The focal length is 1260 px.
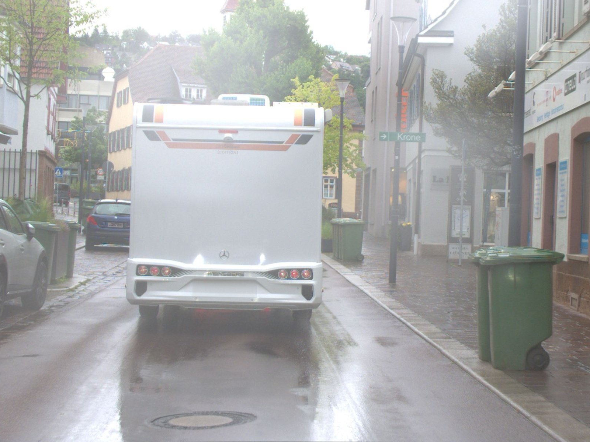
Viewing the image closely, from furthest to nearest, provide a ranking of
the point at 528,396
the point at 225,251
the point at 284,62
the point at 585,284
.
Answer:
the point at 284,62
the point at 585,284
the point at 225,251
the point at 528,396

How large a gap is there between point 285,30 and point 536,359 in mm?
44452

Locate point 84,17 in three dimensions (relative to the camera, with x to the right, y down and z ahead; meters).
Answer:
(-3.73, -3.60, 22.36)

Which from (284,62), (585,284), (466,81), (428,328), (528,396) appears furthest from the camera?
(284,62)

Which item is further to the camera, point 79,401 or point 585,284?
point 585,284

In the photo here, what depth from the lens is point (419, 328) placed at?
51.4 ft

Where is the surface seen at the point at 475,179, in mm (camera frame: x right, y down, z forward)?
(4802, -1096, 33692)

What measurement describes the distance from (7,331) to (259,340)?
9.53ft

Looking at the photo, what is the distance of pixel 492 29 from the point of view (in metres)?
36.6

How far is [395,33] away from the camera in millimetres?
53711

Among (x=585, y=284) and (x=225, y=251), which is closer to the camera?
(x=225, y=251)

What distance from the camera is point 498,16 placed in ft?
120

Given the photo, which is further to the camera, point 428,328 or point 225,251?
point 428,328

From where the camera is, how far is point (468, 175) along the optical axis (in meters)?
33.7

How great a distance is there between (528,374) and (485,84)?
2098 centimetres

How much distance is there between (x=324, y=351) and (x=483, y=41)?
24.1 meters

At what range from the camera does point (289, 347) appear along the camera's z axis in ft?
46.2

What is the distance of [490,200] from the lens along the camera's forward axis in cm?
3674

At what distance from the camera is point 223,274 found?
555 inches

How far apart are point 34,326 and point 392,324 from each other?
450cm

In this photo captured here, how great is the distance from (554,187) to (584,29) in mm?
2969

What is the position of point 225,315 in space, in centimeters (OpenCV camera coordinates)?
(-78, 105, 1416)

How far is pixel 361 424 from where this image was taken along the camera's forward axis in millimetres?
8783
